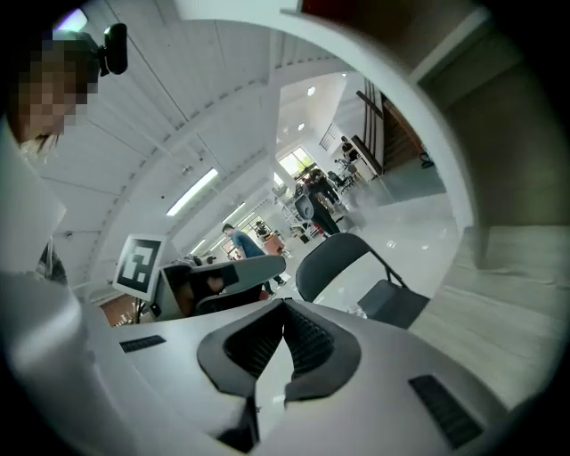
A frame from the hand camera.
the chair at column 352, row 259 camera range (metres) ... 0.65
the point at column 364, row 140 distance from viewpoint (metres) ... 3.09
depth margin the point at column 363, row 156 over the point at column 186, row 298 (metres) ... 3.08
3D dist the point at column 364, row 140 to the chair at column 352, row 259 (metres) ... 4.19
the point at column 298, row 307 / the point at column 380, row 182 distance (metres) ... 3.80
estimated depth of the point at column 380, row 182 (metres) ... 2.77
